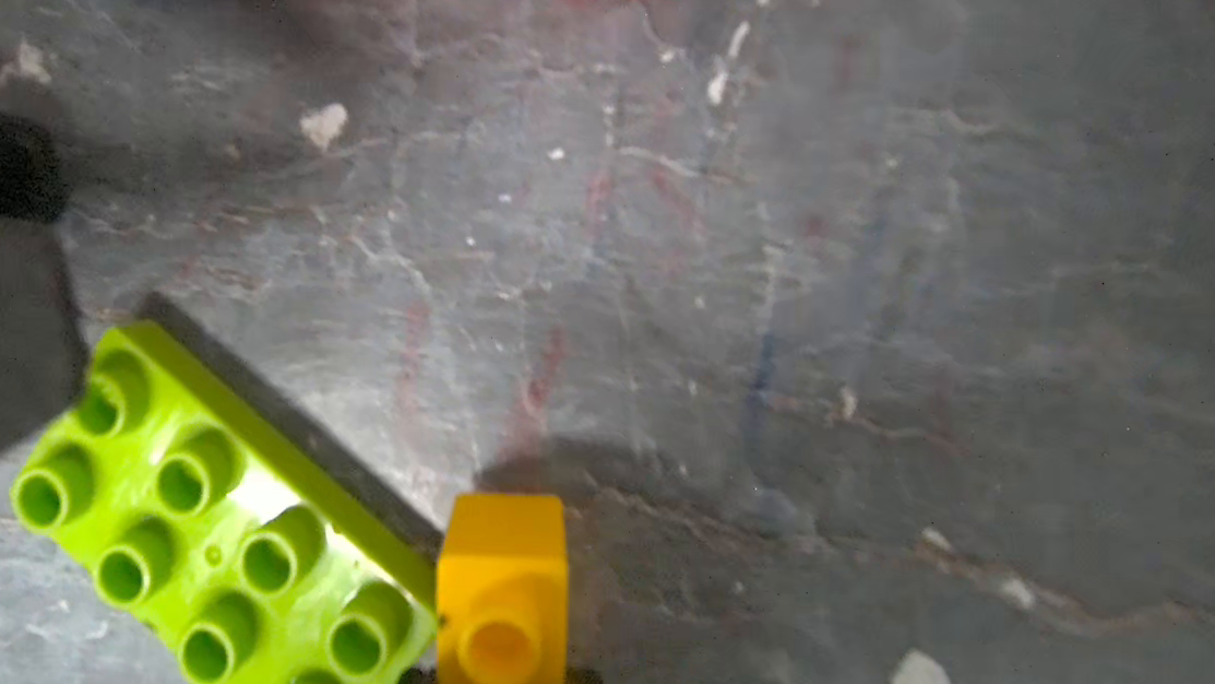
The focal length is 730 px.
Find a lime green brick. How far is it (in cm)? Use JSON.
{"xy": [218, 539], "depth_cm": 10.5}
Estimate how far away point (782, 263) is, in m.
0.097
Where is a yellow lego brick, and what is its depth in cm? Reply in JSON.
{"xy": [502, 579], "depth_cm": 8.5}
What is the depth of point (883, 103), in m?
0.094
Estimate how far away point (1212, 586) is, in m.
0.090
